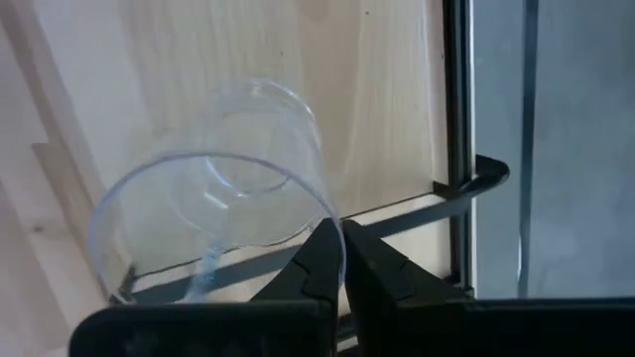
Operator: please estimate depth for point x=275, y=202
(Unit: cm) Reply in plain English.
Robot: Approximately 18.9cm.
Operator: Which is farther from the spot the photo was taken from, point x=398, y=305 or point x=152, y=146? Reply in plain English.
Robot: Point x=152, y=146 sits farther back.
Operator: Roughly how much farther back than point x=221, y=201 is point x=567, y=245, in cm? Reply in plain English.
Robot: That's about 157.4cm.
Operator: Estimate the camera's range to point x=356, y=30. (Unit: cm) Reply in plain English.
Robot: Around 18.2cm.
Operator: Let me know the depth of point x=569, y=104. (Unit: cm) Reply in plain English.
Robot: Depth: 152.1cm.
